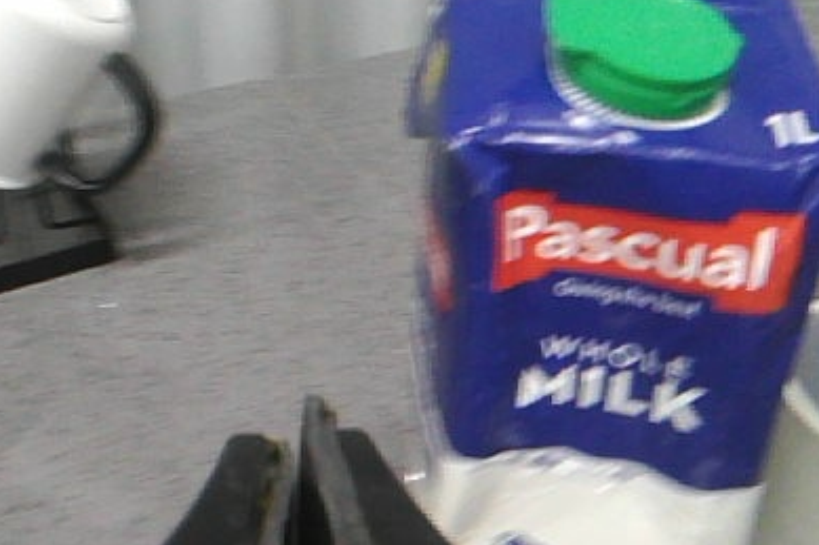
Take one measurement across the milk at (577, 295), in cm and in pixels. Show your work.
Physical size: about 7.3 cm
Edges: (424, 253), (794, 355)
Size in pixels = sqrt((794 - 424)^2 + (355 - 253)^2) = 384 px
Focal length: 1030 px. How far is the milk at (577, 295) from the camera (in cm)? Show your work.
Distance = focal length * physical size / size in pixels = 1030 * 7.3 / 384 = 19.6 cm
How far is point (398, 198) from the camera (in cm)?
53.7
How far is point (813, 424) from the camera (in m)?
0.245
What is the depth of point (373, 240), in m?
0.506
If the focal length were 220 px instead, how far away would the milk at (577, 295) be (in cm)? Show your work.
Distance = focal length * physical size / size in pixels = 220 * 7.3 / 384 = 4.2 cm
